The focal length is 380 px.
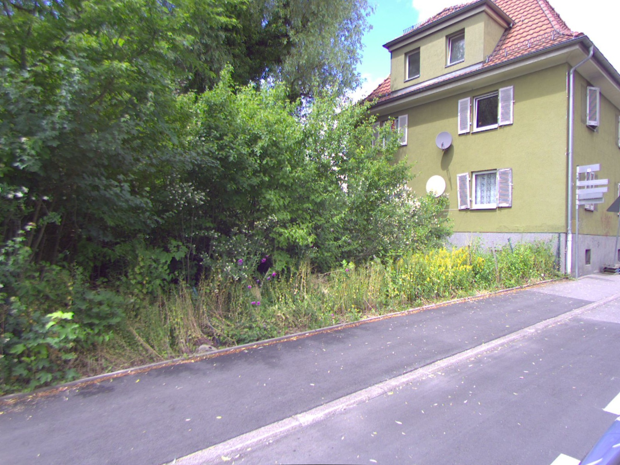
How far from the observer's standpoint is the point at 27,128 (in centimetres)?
363

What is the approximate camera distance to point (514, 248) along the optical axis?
1059 cm

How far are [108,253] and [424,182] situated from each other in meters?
13.1

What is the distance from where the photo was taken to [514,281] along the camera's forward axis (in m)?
9.44

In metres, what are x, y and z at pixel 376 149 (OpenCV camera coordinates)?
(1.29, -1.54, 7.36)

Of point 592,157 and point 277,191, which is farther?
point 592,157

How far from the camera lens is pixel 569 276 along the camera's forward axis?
11.6 m

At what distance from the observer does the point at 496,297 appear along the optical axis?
8.13 metres

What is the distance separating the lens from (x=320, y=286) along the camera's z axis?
283 inches

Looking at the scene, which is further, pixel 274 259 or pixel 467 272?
pixel 467 272

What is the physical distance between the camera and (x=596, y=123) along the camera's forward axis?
1338 cm

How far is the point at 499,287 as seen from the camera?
29.3 ft

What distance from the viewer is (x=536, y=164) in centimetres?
1232

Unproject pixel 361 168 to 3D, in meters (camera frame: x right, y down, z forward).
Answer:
(1.17, -1.41, 8.79)

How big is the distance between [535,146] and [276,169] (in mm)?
10070

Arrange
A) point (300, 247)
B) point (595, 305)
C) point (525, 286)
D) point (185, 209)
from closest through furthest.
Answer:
point (185, 209), point (300, 247), point (595, 305), point (525, 286)

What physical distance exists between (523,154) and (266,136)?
10317 millimetres

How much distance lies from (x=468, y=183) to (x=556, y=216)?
10.4 ft

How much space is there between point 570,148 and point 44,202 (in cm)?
1346

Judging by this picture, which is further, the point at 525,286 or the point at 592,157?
the point at 592,157

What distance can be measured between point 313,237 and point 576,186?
9742 millimetres

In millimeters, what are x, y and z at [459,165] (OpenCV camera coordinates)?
(5703, -2467, 14476)

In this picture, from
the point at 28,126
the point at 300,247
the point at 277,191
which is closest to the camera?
the point at 28,126
